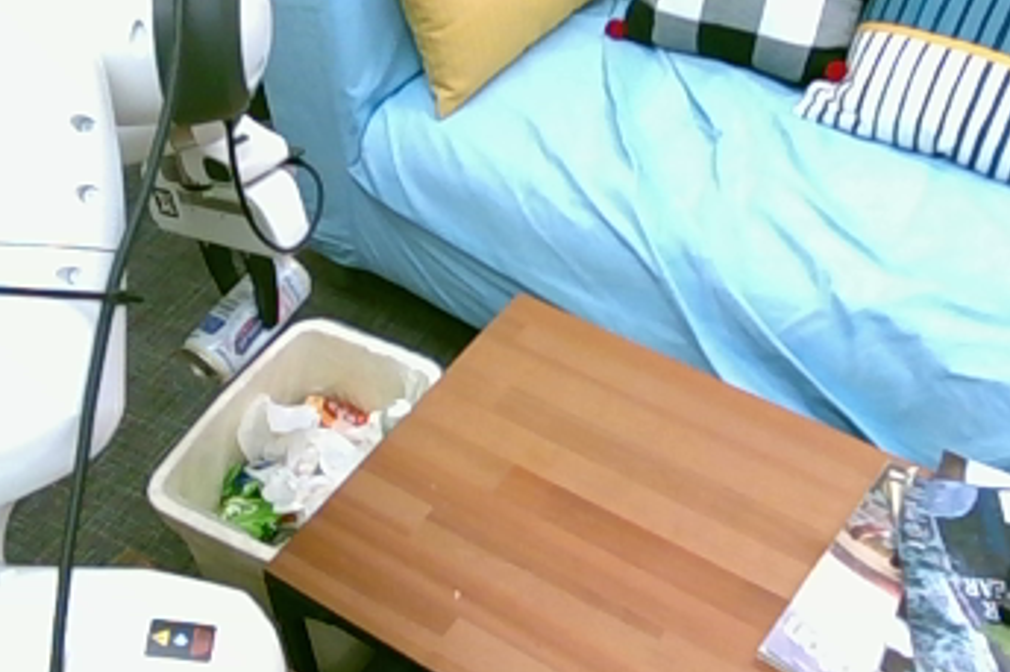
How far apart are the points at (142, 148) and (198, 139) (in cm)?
4.5
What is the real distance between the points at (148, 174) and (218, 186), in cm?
12.5
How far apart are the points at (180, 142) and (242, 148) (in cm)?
9.3
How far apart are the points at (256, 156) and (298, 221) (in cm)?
7.1
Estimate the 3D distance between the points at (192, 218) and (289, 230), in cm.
12.8
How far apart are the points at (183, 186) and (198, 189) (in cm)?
1.7
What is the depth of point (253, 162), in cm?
104.4
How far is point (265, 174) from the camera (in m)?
1.064
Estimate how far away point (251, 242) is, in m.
1.101
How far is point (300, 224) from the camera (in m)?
1.085
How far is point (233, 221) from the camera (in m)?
1.101
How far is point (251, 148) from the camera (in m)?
1.054
